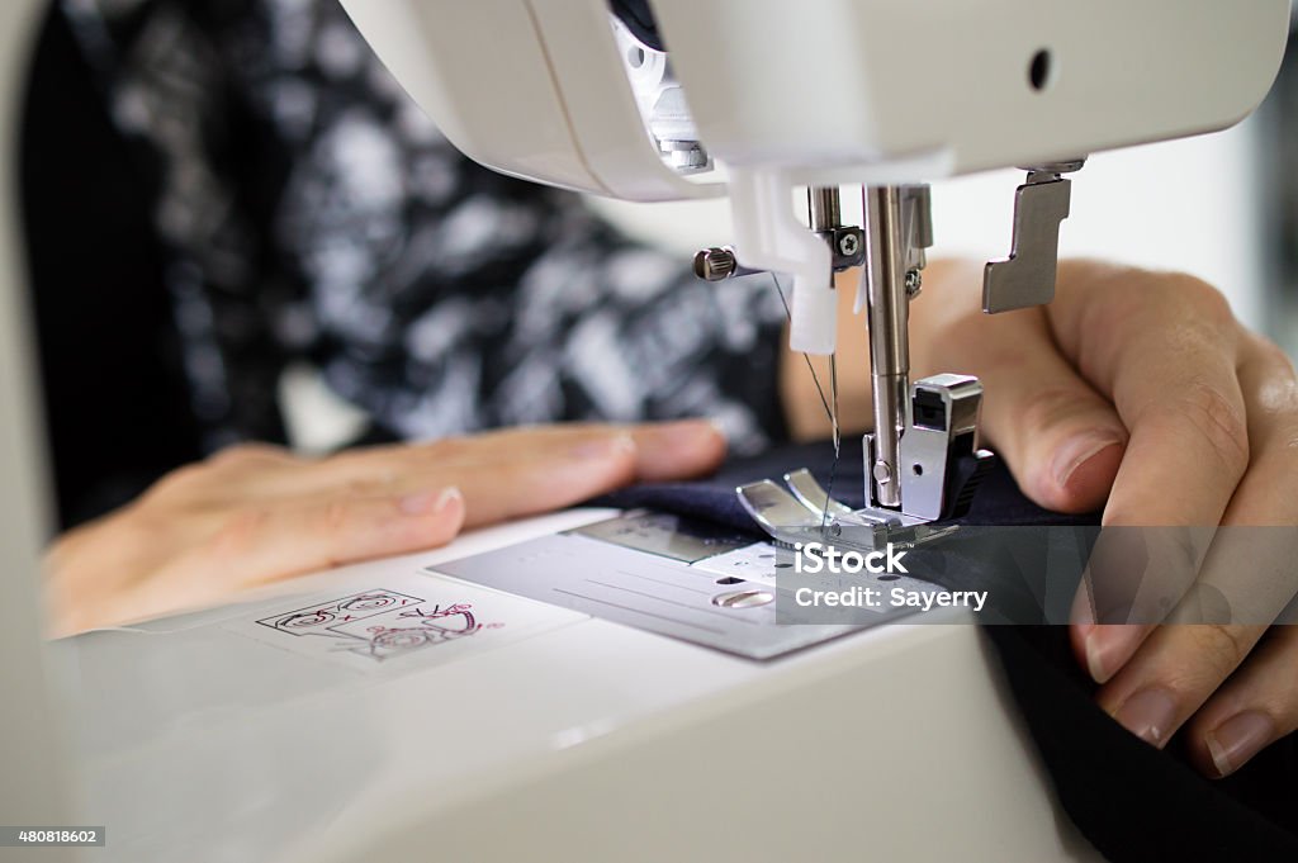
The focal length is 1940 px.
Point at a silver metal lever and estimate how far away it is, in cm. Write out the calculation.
Position in the image: (1032, 241)
Edges: (1007, 311), (1061, 162)
Apparent span = sqrt((1061 - 1007)**2 + (311 - 162)**2) = 158 px
True span ~ 2.0 cm
Distance = focal length * true span / apparent span = 1940 * 2.0 / 158 = 24.6 cm
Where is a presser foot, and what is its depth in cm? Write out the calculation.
Position in the image: (828, 518)
Edges: (738, 494), (953, 531)
Apparent span = sqrt((953 - 738)**2 + (531 - 494)**2) = 218 px
True span ~ 3.1 cm
Distance = focal length * true span / apparent span = 1940 * 3.1 / 218 = 27.6 cm
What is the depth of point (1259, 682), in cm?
24.9
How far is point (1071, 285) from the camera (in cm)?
30.9
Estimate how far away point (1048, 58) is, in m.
0.230
